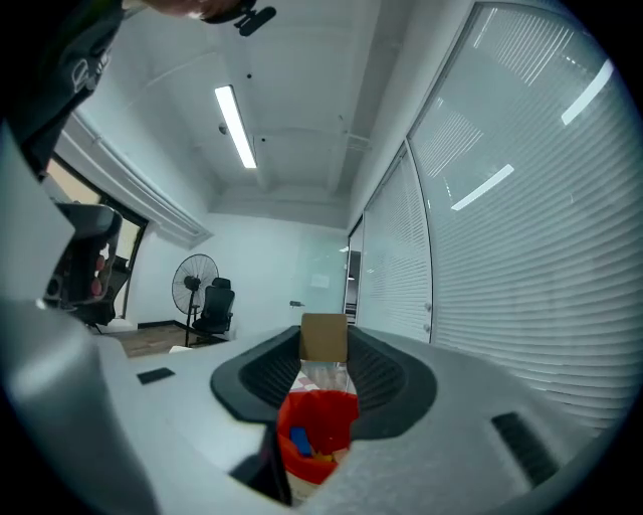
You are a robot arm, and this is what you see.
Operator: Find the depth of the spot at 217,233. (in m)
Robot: 2.74 meters.
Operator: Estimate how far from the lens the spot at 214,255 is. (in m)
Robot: 2.61 meters.
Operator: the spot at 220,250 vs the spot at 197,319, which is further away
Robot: The spot at 220,250.
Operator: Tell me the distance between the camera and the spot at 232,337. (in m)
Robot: 2.20 meters.
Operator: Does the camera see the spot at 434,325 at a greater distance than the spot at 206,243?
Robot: No.
